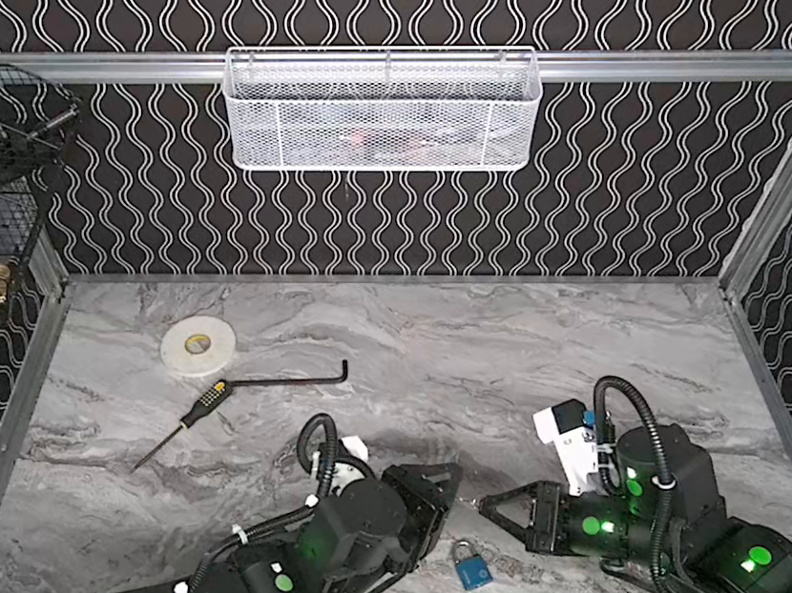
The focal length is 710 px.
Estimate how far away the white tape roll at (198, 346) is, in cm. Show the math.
Edge pixels: (161, 346), (236, 346)
Actual span ≈ 11.8 cm
Apparent span = 236 - 161 = 75 px
Distance from the camera = focal length · actual span / apparent span = 710 · 11.8 / 75 = 111.7 cm
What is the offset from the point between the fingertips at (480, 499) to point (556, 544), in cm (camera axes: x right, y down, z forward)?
5.3, 2.3, -9.1
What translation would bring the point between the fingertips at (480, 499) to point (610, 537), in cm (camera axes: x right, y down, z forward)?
9.4, 1.1, -11.0
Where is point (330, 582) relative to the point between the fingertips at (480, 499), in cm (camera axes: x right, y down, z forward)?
-14.8, 3.5, -15.5
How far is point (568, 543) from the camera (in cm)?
64.8
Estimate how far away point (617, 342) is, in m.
1.147
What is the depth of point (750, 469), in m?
0.997
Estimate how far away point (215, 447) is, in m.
1.017
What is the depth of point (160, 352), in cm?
111.8
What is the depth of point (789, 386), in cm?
109.2
